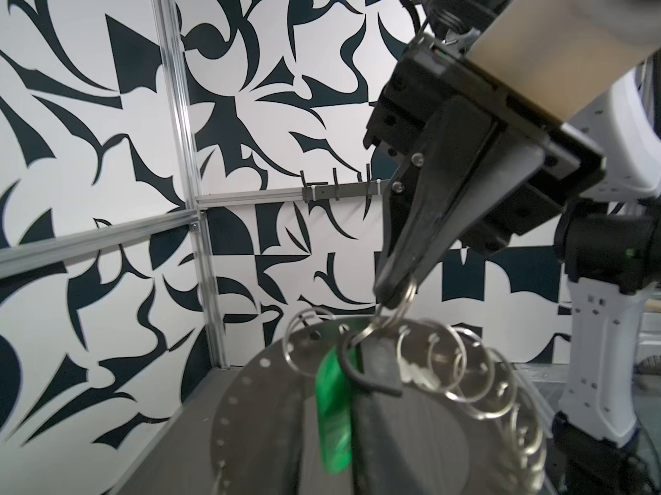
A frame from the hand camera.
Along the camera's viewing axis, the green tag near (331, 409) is 8 centimeters out.
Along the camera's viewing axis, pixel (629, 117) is 24 centimeters out.
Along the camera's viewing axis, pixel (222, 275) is 79 centimeters out.
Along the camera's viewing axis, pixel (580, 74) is 10 centimeters out.
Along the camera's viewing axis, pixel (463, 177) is 11 centimeters out.
